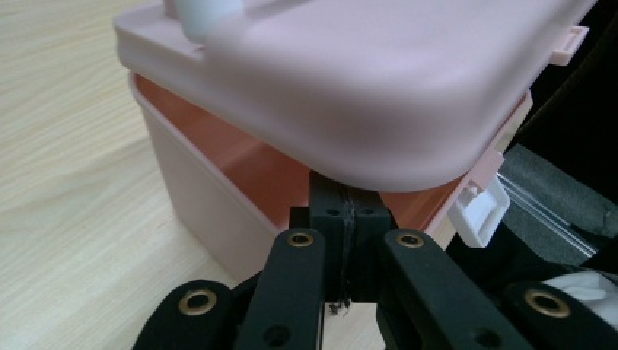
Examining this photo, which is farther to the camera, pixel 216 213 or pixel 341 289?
pixel 216 213

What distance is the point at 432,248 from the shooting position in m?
0.070

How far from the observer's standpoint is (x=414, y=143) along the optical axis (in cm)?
7.6

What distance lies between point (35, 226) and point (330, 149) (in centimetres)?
24.4

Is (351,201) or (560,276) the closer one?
(351,201)

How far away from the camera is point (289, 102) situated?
84mm

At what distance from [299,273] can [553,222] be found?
1505 millimetres

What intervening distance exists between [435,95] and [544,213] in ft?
4.814

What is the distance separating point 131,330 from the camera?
0.197 metres

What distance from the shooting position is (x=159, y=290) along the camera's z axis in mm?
214

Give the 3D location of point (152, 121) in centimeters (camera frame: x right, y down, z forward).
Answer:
(-7.1, -2.4, 14.3)

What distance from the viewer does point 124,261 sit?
21.9 cm

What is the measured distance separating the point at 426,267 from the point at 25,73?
0.385m

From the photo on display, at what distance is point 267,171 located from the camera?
0.926 feet

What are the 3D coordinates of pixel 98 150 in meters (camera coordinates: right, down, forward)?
(-0.176, -0.020, 0.263)

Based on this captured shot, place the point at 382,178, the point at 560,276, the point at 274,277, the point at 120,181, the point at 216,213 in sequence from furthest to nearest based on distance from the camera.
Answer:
the point at 560,276 > the point at 120,181 > the point at 216,213 > the point at 382,178 > the point at 274,277

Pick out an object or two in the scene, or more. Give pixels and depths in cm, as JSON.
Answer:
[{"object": "lid", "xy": [365, 80], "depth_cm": 7.2}]

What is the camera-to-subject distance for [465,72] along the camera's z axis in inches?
3.47
